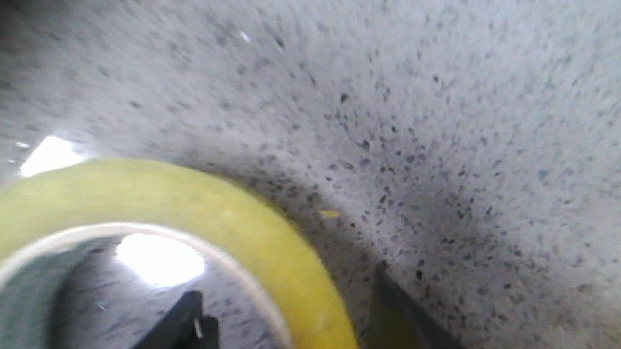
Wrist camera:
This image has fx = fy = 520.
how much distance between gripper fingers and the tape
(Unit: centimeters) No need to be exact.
4 cm
